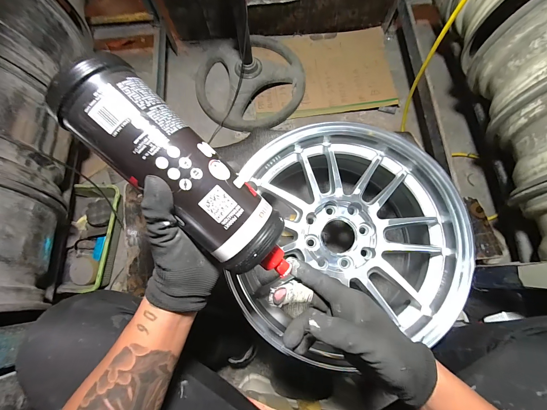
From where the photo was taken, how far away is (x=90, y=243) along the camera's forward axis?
0.798 meters

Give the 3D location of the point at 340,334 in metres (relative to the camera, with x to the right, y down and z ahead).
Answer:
(0.061, 0.119, 0.231)

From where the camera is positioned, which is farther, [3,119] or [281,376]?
[281,376]

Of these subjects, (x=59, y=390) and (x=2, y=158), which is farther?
(x=2, y=158)

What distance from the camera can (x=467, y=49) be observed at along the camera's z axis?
0.685 meters

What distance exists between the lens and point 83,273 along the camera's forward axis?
791mm

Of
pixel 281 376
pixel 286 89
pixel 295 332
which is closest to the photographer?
pixel 295 332

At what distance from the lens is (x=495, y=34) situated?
1.907 feet

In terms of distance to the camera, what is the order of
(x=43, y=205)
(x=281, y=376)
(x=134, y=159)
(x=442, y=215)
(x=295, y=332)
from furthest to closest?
1. (x=281, y=376)
2. (x=43, y=205)
3. (x=442, y=215)
4. (x=295, y=332)
5. (x=134, y=159)

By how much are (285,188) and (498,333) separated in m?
0.444

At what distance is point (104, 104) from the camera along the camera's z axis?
205 millimetres

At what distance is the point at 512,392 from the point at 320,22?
118.3 centimetres

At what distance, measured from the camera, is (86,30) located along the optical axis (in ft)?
2.403

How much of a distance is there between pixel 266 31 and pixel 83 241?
3.382ft

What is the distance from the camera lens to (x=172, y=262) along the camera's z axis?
0.782 feet

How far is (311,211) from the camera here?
45.3 cm

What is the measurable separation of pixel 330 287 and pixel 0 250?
58.6 centimetres

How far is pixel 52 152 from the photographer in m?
0.621

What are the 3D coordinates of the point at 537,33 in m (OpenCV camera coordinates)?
(0.546, -0.356, 0.523)

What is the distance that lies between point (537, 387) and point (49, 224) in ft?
2.862

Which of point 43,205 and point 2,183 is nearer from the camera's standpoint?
point 2,183

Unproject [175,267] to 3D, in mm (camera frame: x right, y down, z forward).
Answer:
(-93, 59, 241)

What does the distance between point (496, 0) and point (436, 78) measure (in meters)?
0.378
